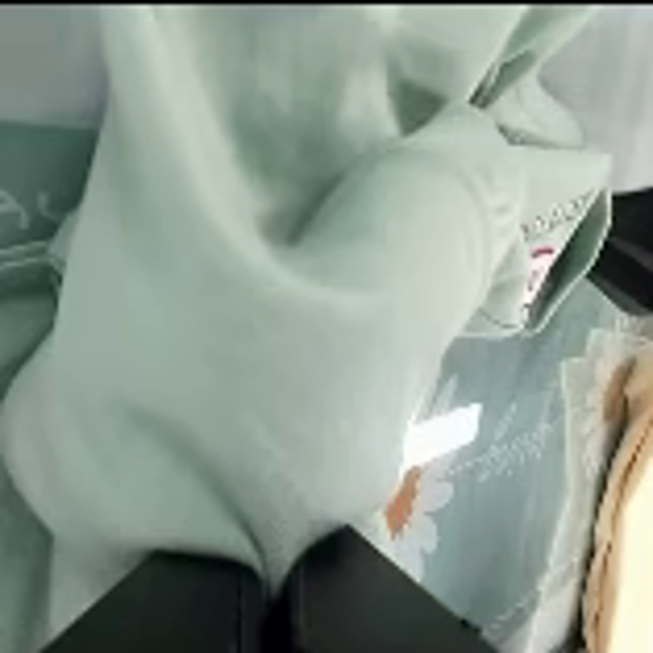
What's the depth to the spot at pixel (646, 343)?
67.7 centimeters
What's the depth to the spot at pixel (546, 393)?
53.2 centimeters
What's the depth to the spot at pixel (484, 584)?
51.1 centimeters
What's the depth to the spot at pixel (18, 31)?
21.0 centimeters
What's the depth to the spot at pixel (584, 571)?
66.9 centimeters
